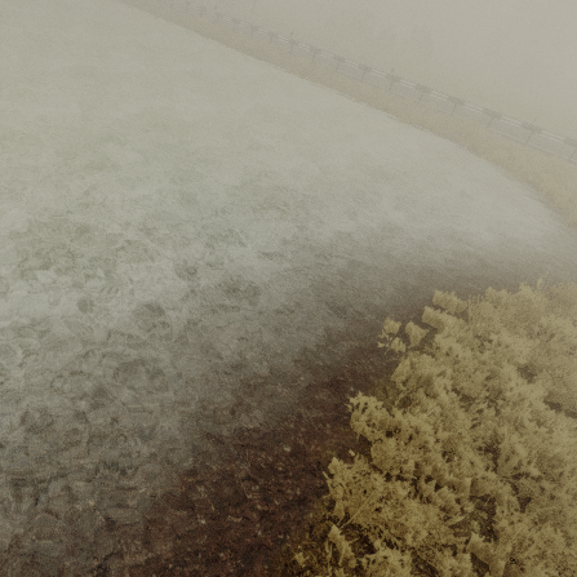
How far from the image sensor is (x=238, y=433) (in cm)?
509

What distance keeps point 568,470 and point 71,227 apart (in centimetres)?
832

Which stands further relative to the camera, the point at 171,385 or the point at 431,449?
the point at 171,385

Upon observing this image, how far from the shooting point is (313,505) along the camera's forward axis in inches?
184

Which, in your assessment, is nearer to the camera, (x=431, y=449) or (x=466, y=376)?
(x=431, y=449)

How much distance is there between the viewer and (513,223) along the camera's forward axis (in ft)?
42.5

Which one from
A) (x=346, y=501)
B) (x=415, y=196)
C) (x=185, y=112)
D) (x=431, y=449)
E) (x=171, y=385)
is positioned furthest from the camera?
(x=185, y=112)

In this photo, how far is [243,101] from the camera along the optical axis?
17431 mm

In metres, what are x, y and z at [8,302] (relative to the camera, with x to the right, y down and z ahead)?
(-4.05, 0.19, 5.71)

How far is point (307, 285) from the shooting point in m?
7.73

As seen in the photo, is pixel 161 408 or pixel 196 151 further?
pixel 196 151

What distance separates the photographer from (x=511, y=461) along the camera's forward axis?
5333 millimetres

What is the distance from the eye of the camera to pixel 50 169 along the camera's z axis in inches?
353

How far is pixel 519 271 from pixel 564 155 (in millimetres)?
14332

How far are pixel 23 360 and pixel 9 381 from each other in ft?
1.05

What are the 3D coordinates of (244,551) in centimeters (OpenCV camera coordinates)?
(-44, 246, 417)

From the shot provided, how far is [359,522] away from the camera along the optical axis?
15.0 ft

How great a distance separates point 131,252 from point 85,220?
1.39 metres

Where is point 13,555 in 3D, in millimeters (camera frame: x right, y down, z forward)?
(-2378, 2277, 3637)

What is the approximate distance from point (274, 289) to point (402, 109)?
59.3ft

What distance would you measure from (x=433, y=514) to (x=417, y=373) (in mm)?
2133

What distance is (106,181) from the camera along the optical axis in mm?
9106

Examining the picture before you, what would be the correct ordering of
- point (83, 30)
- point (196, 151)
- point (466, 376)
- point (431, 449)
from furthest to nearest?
point (83, 30) → point (196, 151) → point (466, 376) → point (431, 449)
